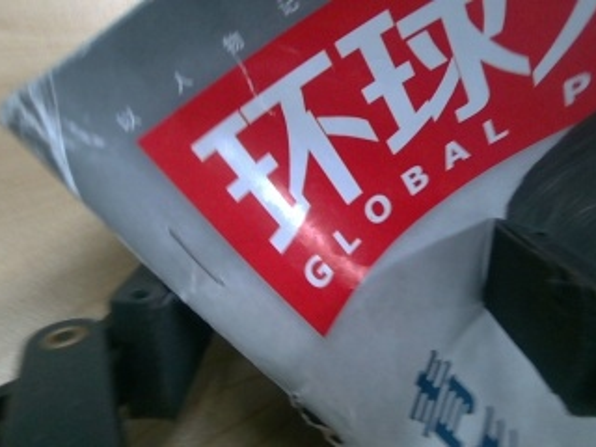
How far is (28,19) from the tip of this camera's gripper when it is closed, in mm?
131

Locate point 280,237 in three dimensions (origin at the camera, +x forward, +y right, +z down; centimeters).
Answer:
(7.1, -0.3, 0.2)

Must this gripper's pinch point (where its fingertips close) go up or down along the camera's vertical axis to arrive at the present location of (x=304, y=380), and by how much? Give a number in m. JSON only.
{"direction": "down", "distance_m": 0.020}

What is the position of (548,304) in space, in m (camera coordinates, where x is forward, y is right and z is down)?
(0.071, 0.045, 0.015)

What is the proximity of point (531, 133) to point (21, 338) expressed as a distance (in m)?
0.122

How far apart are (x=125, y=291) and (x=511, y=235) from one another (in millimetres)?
76

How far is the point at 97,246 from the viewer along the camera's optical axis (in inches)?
4.32

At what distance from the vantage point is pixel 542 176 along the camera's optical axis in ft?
0.296

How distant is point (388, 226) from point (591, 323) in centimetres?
3.7

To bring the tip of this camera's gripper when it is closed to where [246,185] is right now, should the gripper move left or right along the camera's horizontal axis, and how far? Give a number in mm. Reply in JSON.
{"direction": "left", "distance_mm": 23}

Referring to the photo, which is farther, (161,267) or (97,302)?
(97,302)

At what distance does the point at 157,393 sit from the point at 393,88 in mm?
68

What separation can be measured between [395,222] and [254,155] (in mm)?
31

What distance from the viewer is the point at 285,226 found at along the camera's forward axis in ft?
0.235

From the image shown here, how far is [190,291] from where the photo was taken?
2.57 inches

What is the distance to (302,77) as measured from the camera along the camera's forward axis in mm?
70

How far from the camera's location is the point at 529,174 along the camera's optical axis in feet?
0.293

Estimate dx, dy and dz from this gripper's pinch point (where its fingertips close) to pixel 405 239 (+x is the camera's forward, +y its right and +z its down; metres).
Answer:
(-0.031, 0.008, -0.004)

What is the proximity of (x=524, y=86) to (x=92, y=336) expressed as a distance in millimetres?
92

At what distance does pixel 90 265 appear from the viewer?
0.107 meters

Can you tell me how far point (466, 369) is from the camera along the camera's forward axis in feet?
0.287

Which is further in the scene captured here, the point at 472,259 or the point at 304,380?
the point at 472,259

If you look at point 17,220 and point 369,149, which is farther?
point 17,220

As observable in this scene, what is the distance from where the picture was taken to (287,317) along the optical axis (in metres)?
0.070

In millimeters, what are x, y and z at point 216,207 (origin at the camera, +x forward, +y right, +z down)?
(68, -13, -3)
